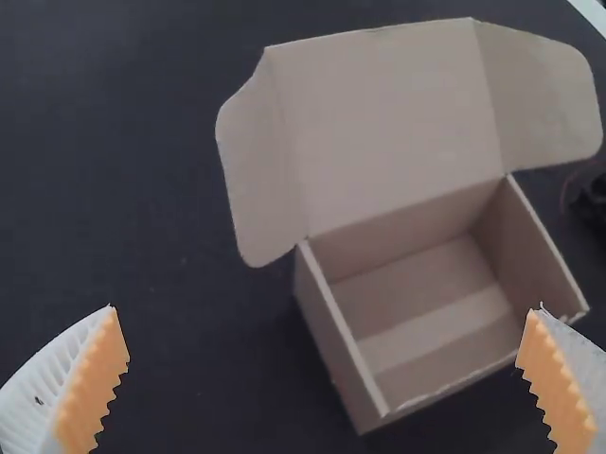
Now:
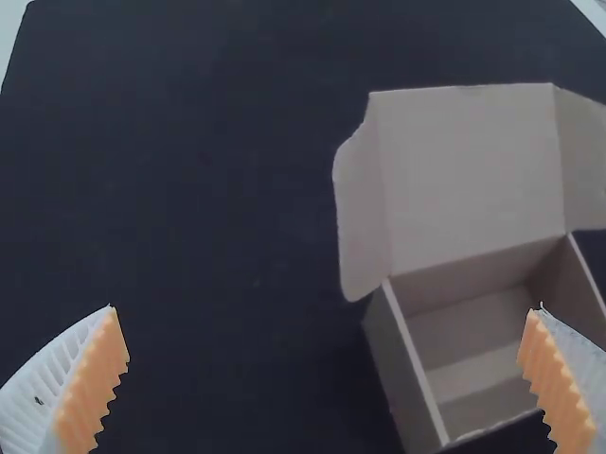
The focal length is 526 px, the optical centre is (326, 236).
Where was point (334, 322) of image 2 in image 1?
[264, 293]
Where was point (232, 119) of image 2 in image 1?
[152, 98]
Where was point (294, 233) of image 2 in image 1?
[217, 205]
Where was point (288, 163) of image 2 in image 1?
[208, 134]
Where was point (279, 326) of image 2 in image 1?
[208, 303]
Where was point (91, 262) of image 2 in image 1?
[23, 259]
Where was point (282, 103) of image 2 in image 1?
[201, 75]
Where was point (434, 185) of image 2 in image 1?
[345, 136]
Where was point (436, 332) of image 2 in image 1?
[374, 294]
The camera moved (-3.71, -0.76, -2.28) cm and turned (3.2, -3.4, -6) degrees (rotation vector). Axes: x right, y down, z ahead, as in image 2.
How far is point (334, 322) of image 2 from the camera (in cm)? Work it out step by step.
Match in image 1: (264, 293)
Lens distortion: small
Corrected for the turn = (264, 293) rotated by (-3.2, 3.4, 6) degrees = (288, 317)
Disparity in x = 288 - 334 = -46 px
Pixels from centre = 288 - 326 = -38 px
Depth = (focal length × move right - pixels from centre × move ahead) / disparity = (526 × (-3.71) - (-38) × (-2.28)) / (-46) = (-1951.46 - 86.64) / (-46) = -2038.1 / (-46) = 44.3 cm
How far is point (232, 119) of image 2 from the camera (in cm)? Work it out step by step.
Match in image 1: (152, 98)
Lens distortion: too large to triangulate
Depth by eye ≈ 55.3 cm
